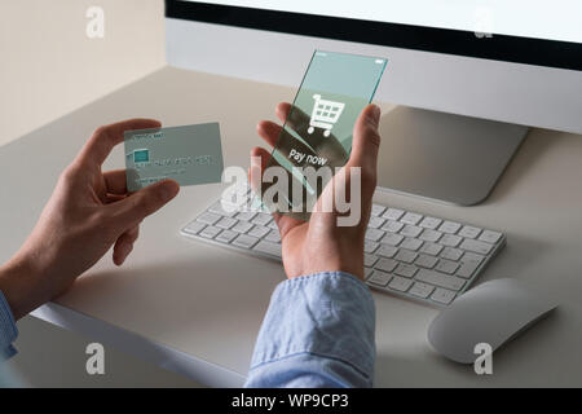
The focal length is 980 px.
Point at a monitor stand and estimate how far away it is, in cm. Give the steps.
Pixel: (444, 154)
Opposite edges: (380, 153), (512, 155)
Size in the image = sqrt((512 - 380)^2 + (155 - 153)^2) = 132 px
Physical size: about 13.2 cm
Depth = focal length * physical size / size in the image = 980 * 13.2 / 132 = 98.0 cm
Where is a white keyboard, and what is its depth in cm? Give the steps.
Pixel: (386, 247)
Opposite edges: (186, 227), (489, 260)
Size in the image = sqrt((489 - 186)^2 + (260 - 227)^2) = 305 px
Physical size: about 26.0 cm
Depth = focal length * physical size / size in the image = 980 * 26.0 / 305 = 83.5 cm
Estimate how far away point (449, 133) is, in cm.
102.2
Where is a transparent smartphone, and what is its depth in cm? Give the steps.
Pixel: (318, 130)
Opposite edges: (278, 211), (356, 54)
Size in the image = sqrt((356 - 278)^2 + (211 - 54)^2) = 175 px
Physical size: about 15.2 cm
Depth = focal length * physical size / size in the image = 980 * 15.2 / 175 = 85.1 cm
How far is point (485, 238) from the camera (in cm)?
84.2
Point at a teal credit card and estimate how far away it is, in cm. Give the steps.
Pixel: (173, 155)
Opposite edges: (126, 159), (221, 150)
Size in the image = sqrt((221 - 126)^2 + (159 - 150)^2) = 95 px
Physical size: about 8.4 cm
Depth = focal length * physical size / size in the image = 980 * 8.4 / 95 = 86.7 cm
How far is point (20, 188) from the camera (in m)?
0.956
